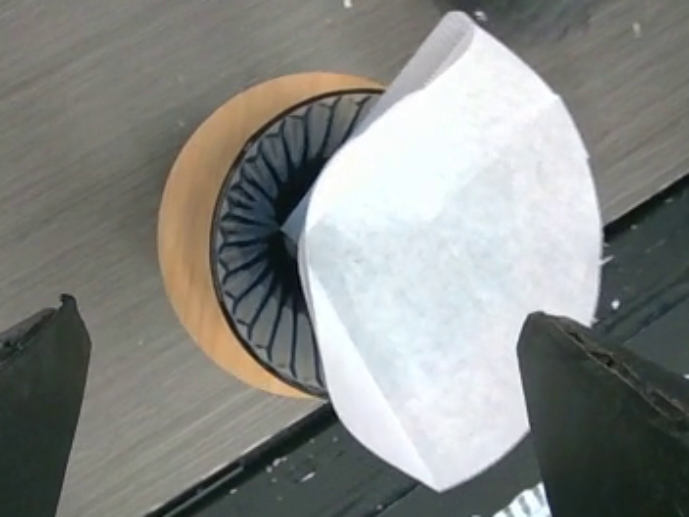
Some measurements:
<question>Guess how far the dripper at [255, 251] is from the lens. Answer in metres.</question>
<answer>0.227 metres.</answer>
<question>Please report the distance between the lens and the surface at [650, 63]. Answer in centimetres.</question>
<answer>47.6 centimetres.</answer>
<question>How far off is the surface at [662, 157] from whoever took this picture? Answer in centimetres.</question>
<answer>48.4 centimetres.</answer>
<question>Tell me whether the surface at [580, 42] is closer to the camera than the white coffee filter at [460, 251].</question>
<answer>No.</answer>
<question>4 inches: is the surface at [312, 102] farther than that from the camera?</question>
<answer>Yes.</answer>
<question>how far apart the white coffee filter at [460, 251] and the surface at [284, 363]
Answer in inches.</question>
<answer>2.4 inches.</answer>
